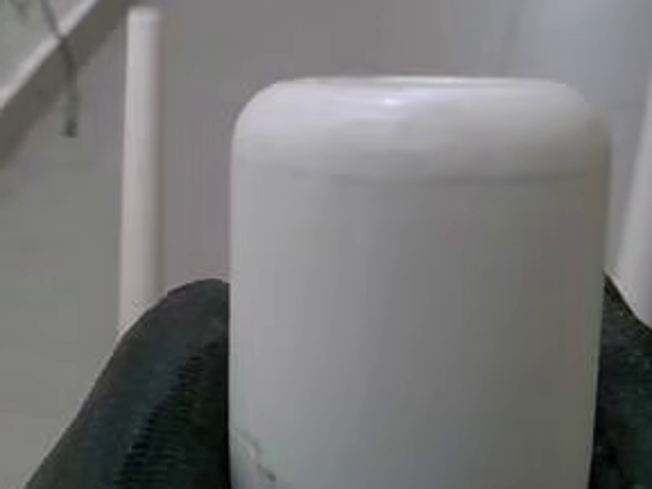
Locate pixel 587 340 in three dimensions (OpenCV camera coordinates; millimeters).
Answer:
(18, 7, 64)

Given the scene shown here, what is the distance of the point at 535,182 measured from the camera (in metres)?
0.060

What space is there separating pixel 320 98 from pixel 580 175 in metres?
0.018

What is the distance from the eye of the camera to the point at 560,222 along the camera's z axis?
6.1 cm

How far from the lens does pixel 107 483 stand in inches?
2.42

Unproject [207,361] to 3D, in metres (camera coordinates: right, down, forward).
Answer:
(-0.009, 0.009, 0.073)

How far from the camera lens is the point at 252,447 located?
0.219 feet

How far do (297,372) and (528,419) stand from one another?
0.016 m

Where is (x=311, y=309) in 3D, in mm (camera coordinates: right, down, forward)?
(-1, 4, 62)

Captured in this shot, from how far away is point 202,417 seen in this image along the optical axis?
68mm

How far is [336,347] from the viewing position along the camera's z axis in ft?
0.202

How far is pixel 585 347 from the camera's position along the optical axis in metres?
0.064

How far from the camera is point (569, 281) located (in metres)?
0.062

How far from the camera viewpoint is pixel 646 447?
6.5 cm

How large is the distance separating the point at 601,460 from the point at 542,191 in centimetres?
2.0

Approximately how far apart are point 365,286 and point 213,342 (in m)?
0.019
